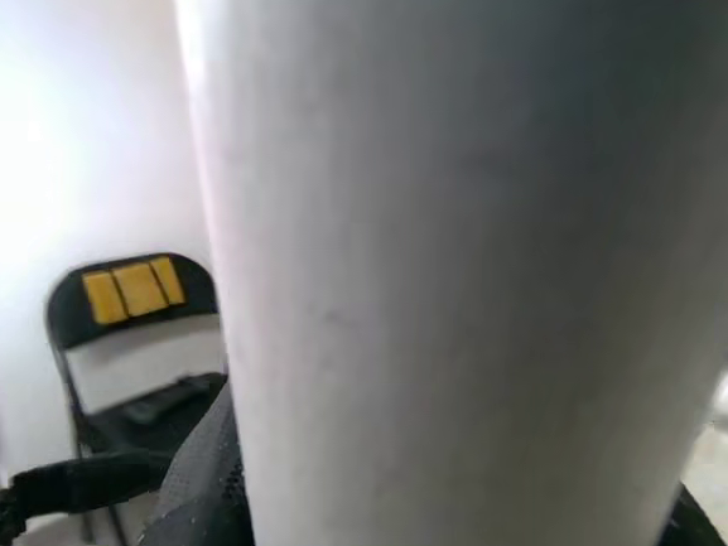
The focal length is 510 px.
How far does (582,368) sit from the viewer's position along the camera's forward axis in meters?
0.048

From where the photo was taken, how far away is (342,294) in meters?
0.048

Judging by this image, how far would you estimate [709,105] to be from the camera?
42 millimetres

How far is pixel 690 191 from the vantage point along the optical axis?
4.4 cm

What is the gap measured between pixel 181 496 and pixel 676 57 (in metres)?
0.069

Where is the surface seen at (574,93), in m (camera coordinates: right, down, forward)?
(0.017, -0.014, 0.040)

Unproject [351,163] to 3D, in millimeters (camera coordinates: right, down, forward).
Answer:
(-1, -9, 44)

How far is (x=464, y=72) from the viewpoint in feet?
0.132

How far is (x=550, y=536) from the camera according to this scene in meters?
0.057

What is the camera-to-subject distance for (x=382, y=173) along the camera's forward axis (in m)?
0.043

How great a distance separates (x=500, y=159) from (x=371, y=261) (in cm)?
1.4

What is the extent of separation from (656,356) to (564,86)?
2.8 centimetres

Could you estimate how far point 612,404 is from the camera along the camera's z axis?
0.050 m

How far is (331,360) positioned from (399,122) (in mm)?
23

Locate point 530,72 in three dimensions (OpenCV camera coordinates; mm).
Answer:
(13, -16, 40)

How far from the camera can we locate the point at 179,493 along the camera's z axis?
0.207 feet

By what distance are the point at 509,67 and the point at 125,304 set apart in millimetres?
1209
